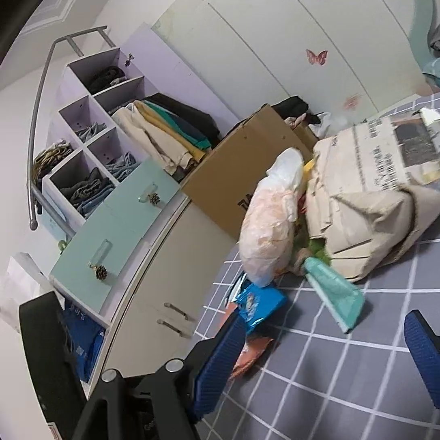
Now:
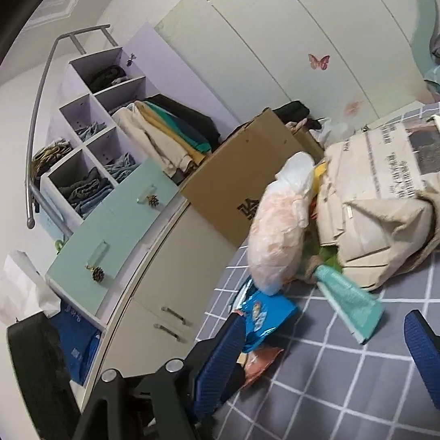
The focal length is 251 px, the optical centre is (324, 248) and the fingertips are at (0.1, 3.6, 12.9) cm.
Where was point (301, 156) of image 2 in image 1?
[291, 152]
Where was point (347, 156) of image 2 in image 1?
[335, 151]
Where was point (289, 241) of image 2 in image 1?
[278, 234]
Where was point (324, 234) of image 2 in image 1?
[313, 227]
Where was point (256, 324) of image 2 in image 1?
[249, 315]
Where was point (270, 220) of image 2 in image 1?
[260, 214]
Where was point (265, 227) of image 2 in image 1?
[255, 222]
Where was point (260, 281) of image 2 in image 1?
[252, 273]
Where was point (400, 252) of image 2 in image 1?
[382, 243]
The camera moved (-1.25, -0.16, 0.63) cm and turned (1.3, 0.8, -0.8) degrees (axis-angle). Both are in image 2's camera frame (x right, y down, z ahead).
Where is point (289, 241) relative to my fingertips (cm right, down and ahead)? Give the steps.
Same point in image 1: (278, 234)
Lens distortion: too large to triangulate
Depth by eye: about 18.3 cm
Right of the camera = (x - centre x) * depth / focal length = (289 - 324) * 18.3 / 251 = -2.6 cm
Down from the camera = (y - centre y) * depth / focal length = (241 - 248) * 18.3 / 251 = -0.5 cm
Offset = (right, down, depth) - fingertips = (-2.6, -0.5, 18.3) - (0.1, 3.6, 12.9) = (-2.7, -4.1, 5.4) cm
If I closed now, would that point be between the fingertips? no
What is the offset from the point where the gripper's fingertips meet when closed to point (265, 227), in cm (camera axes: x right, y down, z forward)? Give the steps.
Same point in image 1: (255, 222)
Lens distortion: too large to triangulate
Depth by eye: about 18.9 cm
Right of the camera = (x - centre x) * depth / focal length = (265 - 324) * 18.9 / 251 = -4.4 cm
Down from the camera = (y - centre y) * depth / focal length = (227 - 248) * 18.9 / 251 = -1.6 cm
Offset = (right, down, depth) - fingertips = (-4.4, -1.6, 18.9) - (0.1, 3.6, 12.9) = (-4.5, -5.2, 6.0) cm
If I closed now, would that point be between the fingertips? no
